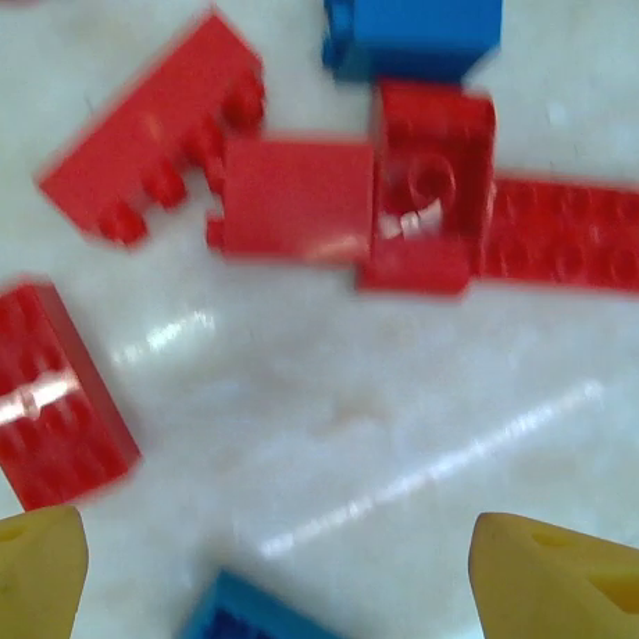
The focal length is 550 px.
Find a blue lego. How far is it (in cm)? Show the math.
Pixel: (424, 40)
Edges: (325, 41), (499, 41)
Span in pixels = 499 - 325 = 174 px
Real span ≈ 4.5 cm
Distance = focal length * real span / span in pixels = 550 * 4.5 / 174 = 14.2 cm
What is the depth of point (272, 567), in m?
0.18
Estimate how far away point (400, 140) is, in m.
0.15
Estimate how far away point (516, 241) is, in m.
0.15
